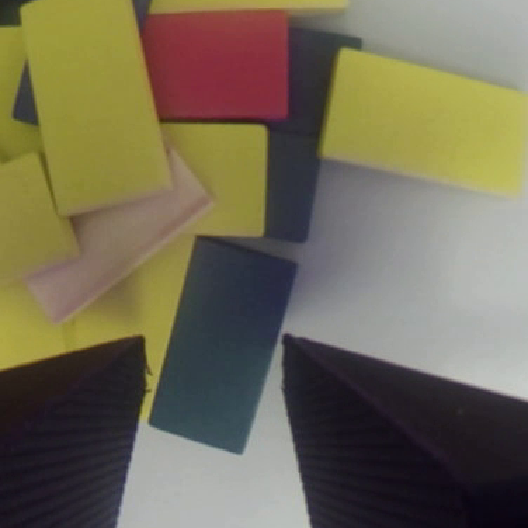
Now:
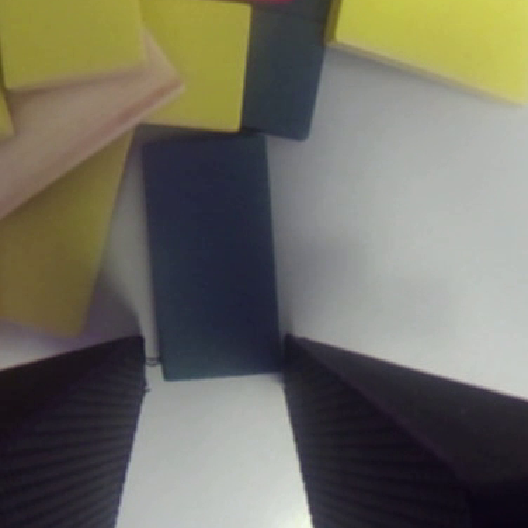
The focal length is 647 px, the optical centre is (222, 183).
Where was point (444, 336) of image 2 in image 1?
hidden
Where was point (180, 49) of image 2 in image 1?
[207, 169]
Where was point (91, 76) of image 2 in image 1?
[124, 203]
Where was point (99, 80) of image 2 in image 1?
[131, 204]
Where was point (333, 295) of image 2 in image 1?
hidden
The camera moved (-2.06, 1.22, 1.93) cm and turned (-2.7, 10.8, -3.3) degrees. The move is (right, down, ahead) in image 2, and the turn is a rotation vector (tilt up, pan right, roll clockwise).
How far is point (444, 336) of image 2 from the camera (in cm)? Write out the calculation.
Match in image 1: hidden, so can't triangulate
Depth by eye ≈ 11.7 cm
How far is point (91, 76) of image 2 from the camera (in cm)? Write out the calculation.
Match in image 1: (124, 203)
Lens distortion: small
Corrected for the turn = (124, 203) rotated by (2.7, -10.8, 3.3) degrees = (-6, 163)
Disparity in x = -6 - 91 = -97 px
Pixels from centre = -6 - 222 = -228 px
Depth = (focal length * move right - pixels from centre * move ahead) / disparity = (647 * (-2.06) - (-228) * 1.93) / (-97) = (-1332.82 - (-440.04)) / (-97) = -892.78 / (-97) = 9.2 cm
